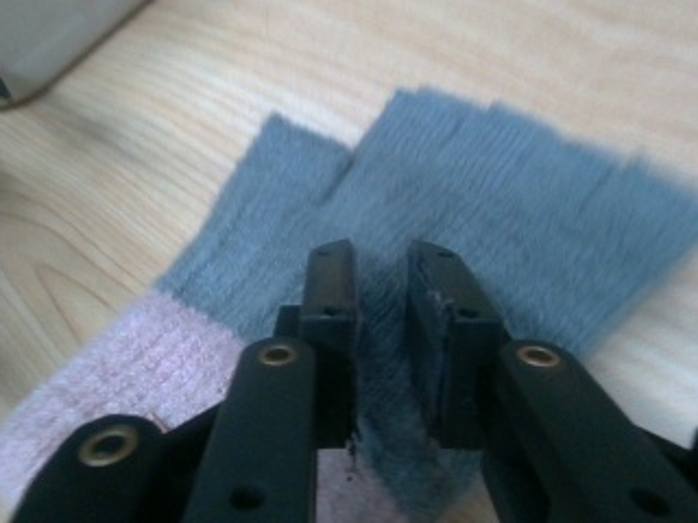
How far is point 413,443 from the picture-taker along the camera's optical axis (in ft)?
0.314

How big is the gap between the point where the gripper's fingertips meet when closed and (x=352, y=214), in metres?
0.032

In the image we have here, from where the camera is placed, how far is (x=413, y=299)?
0.099m

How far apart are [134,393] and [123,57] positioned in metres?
0.162

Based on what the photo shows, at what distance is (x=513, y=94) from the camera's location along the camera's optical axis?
6.48 inches

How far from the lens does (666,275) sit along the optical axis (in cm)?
12.4

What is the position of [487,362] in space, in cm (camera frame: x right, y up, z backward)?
(2.2, -1.6, -7.6)

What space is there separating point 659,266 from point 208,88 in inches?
6.54

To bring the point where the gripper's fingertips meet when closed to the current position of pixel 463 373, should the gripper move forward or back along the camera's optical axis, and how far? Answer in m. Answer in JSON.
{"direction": "back", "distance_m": 0.036}

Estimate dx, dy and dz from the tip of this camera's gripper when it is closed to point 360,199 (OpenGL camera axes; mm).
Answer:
(-2, 25, -27)

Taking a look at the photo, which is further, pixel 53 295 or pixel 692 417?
pixel 53 295

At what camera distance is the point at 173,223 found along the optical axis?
16.3 cm

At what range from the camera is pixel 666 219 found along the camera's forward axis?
110 mm

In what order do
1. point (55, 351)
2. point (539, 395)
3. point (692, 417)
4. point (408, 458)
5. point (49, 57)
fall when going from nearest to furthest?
point (539, 395), point (408, 458), point (692, 417), point (55, 351), point (49, 57)

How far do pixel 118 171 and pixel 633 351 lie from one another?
0.179 meters

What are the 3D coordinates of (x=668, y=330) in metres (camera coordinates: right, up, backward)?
(0.083, -0.018, -0.125)

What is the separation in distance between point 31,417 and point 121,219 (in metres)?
0.078

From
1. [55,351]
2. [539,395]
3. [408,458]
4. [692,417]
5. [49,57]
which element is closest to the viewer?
[539,395]

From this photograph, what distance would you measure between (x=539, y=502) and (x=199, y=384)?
3.08 inches

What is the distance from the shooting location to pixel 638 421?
0.383 feet

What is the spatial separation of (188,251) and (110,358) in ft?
0.128

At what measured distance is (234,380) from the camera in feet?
0.213

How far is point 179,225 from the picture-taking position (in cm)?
16.2

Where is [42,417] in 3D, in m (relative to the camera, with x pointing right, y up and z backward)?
(-0.073, -0.037, -0.110)

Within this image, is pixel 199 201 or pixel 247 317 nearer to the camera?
pixel 247 317

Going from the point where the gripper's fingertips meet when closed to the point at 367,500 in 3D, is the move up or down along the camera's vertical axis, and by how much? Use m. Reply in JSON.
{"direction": "down", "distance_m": 0.041}

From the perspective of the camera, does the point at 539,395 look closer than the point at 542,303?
Yes
